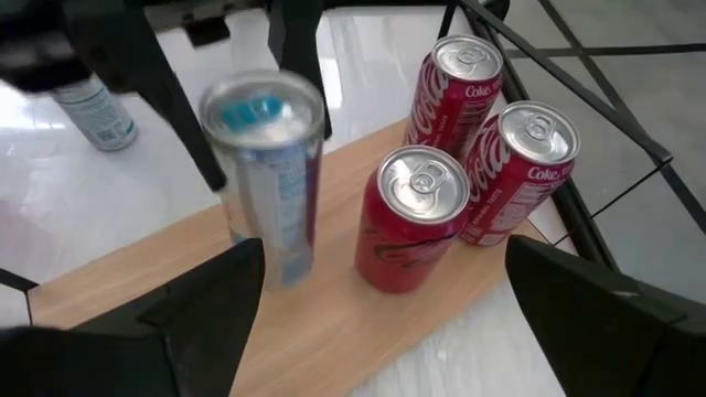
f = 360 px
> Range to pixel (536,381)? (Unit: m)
0.312 m
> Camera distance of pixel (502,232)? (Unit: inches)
11.7 in
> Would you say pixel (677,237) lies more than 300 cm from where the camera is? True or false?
false
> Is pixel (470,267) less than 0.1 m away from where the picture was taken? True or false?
false
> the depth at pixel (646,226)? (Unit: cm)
136.9 cm
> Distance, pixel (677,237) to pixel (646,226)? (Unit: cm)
11.0 cm
